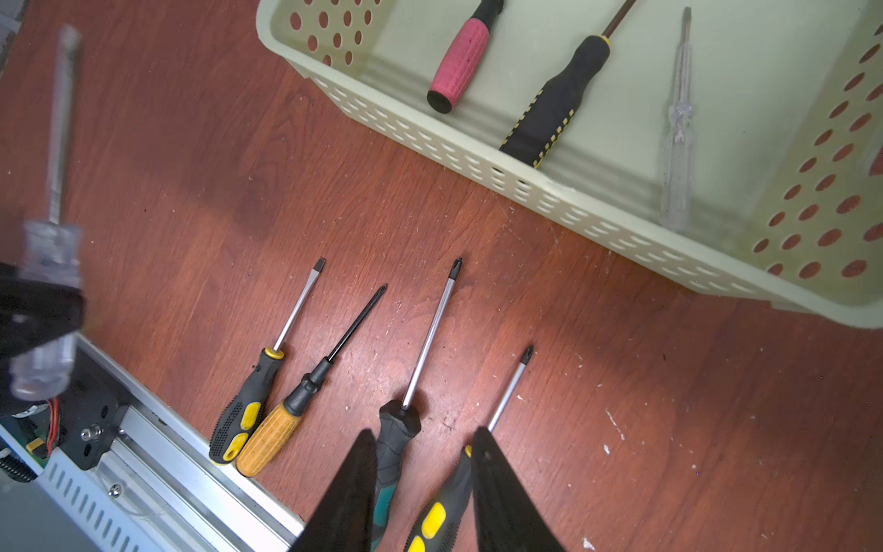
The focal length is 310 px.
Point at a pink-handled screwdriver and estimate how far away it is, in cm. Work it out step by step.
Position in the image: (458, 57)
Opposite edges: (450, 45), (480, 60)
Size in pixels = √((480 − 450)² + (60 − 45)²) = 34 px
Real size ≈ 2.1 cm
Distance = focal length × real size / size in pixels = 310 × 2.1 / 34 = 19.1 cm
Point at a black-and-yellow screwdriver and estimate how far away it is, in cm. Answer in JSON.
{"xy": [554, 105], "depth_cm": 18.1}
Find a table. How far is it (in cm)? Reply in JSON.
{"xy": [191, 167], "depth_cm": 26.7}
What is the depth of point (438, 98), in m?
0.204
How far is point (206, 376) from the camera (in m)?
0.253
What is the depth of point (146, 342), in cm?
26.6
